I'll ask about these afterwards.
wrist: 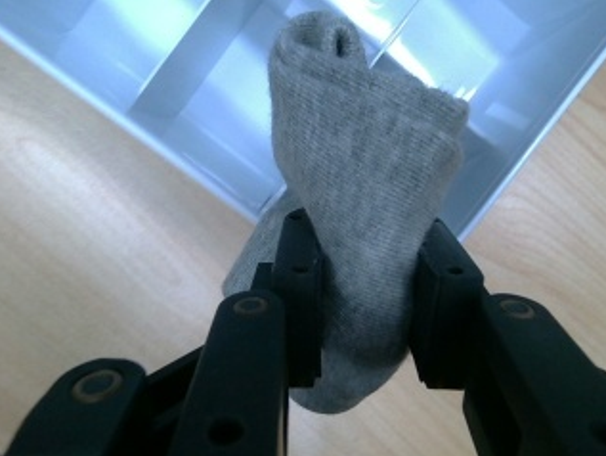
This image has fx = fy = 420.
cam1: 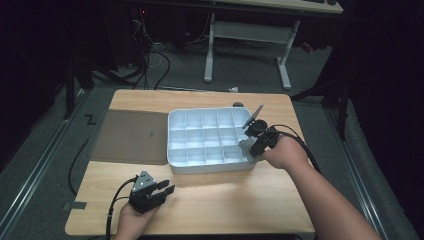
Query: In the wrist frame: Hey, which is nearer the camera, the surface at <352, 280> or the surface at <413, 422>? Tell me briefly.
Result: the surface at <352, 280>
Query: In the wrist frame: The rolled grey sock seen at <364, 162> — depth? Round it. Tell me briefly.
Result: Approximately 0.08 m.
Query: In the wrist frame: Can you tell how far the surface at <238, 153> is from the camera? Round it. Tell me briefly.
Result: Estimated at 0.21 m.
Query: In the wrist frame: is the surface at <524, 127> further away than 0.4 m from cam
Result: no
